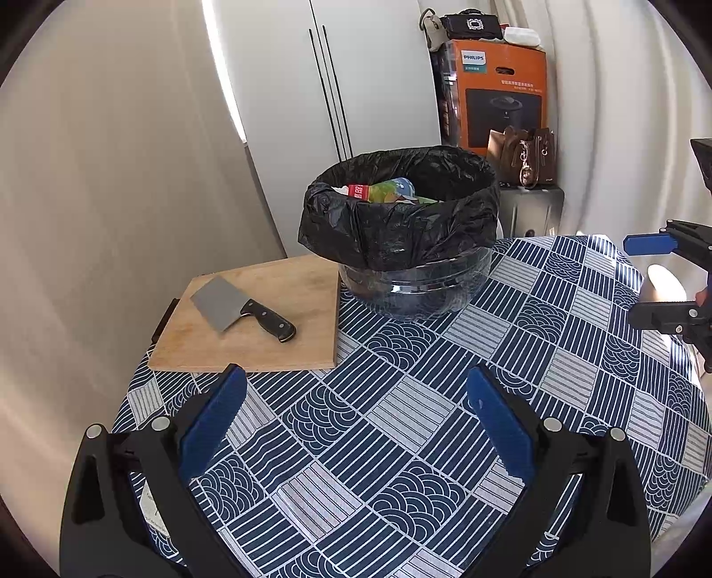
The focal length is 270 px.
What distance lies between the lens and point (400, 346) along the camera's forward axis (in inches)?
13.81

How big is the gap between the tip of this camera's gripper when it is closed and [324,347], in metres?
0.228

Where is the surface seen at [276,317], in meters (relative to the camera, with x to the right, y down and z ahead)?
(-0.111, 0.040, 0.377)

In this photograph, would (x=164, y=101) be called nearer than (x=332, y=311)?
No

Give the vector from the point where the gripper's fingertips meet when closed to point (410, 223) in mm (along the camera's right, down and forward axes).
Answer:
(52, -96, 119)

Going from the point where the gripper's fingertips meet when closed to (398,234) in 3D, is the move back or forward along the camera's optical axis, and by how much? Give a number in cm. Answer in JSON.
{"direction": "forward", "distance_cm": 13.1}

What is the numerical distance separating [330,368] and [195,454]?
0.283m

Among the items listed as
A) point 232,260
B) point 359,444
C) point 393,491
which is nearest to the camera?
point 393,491

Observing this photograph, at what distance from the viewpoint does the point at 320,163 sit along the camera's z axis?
130.4 cm

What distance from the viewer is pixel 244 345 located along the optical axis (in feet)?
1.239

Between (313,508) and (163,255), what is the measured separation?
31.67 inches

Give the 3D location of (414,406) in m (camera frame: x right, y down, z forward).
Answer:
(0.067, 0.132, 0.284)

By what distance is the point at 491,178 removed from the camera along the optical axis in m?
0.296

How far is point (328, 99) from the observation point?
107.5 centimetres

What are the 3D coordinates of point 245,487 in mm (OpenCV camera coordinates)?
(-124, 225, 232)

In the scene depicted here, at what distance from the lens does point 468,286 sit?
0.338m

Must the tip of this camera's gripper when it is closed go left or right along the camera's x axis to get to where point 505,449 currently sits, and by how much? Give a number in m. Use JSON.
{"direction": "right", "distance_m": 0.050}

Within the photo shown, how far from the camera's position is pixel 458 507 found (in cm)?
18.7

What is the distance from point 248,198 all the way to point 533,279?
1.299 meters

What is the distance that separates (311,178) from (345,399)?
4.266 feet

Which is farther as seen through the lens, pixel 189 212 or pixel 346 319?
pixel 189 212

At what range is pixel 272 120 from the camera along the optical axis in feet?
3.751

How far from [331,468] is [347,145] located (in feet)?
4.416

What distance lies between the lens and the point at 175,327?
0.439 meters

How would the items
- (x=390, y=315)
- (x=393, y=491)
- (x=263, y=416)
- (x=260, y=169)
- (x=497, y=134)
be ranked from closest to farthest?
(x=393, y=491) → (x=263, y=416) → (x=390, y=315) → (x=497, y=134) → (x=260, y=169)

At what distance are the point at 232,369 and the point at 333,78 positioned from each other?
136.0 cm

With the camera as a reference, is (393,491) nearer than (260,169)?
Yes
